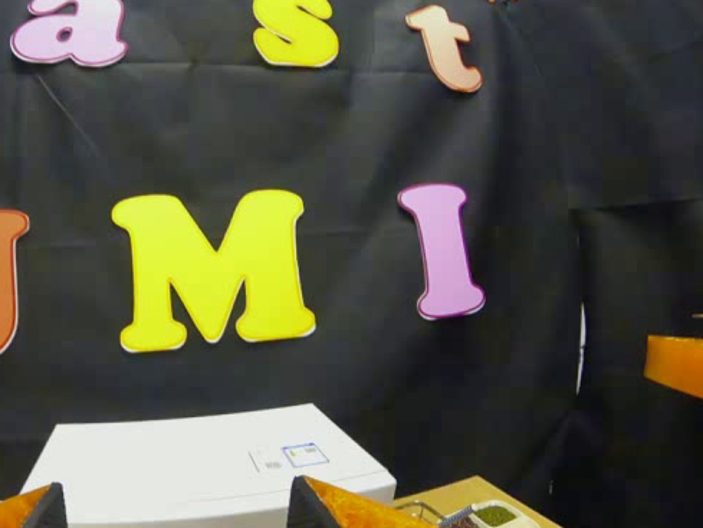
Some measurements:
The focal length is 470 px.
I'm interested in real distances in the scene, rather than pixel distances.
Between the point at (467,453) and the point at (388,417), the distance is 25.6 centimeters.
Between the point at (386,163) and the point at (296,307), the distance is 36.7 centimeters.
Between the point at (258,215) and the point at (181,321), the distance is 24.8 centimeters.
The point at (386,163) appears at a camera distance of 89.9 centimeters.
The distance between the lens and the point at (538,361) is 101.6 centimeters.
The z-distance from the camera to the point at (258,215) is 78.4 centimeters.
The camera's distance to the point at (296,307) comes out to 80.5 centimeters.
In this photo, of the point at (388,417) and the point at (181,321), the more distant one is the point at (388,417).
